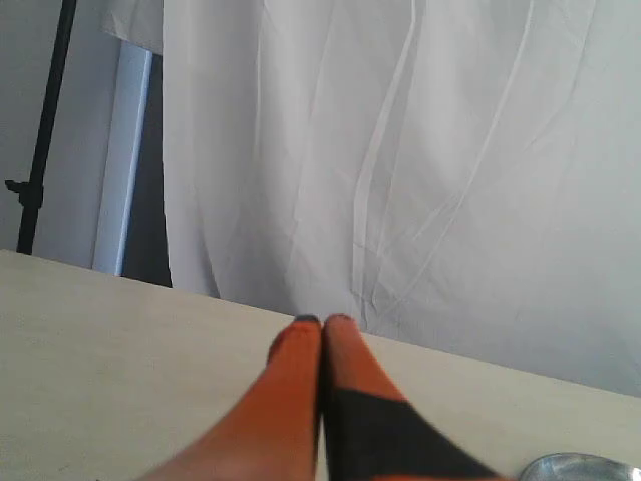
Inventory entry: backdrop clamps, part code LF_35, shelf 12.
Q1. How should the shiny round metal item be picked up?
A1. Grip it gently by its rim and keep it level in case it holds something.

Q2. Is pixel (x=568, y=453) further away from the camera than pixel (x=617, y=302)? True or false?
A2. false

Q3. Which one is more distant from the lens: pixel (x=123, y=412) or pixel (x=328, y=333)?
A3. pixel (x=123, y=412)

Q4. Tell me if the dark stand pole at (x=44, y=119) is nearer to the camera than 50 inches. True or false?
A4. true

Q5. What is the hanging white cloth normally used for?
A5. Covering or screening off a background

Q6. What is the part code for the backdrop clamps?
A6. The part code for the backdrop clamps is LF_35.

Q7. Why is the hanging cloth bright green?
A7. The hanging cloth is actually white, not green.

